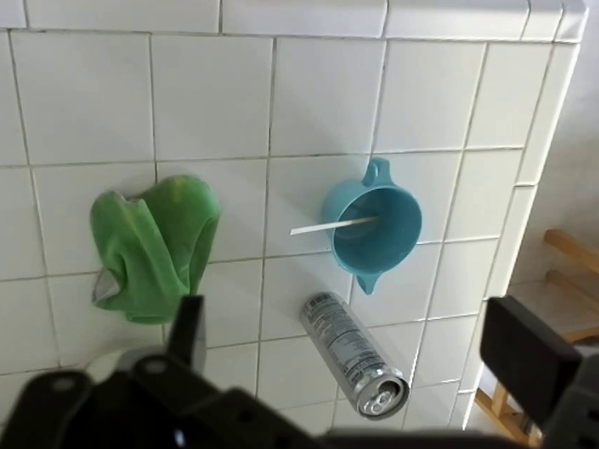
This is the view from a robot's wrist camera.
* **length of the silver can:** 6.1 in
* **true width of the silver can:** 2.1 in
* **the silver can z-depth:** 19.9 in
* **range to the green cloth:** 19.4 in
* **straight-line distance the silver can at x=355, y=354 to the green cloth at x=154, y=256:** 8.5 in
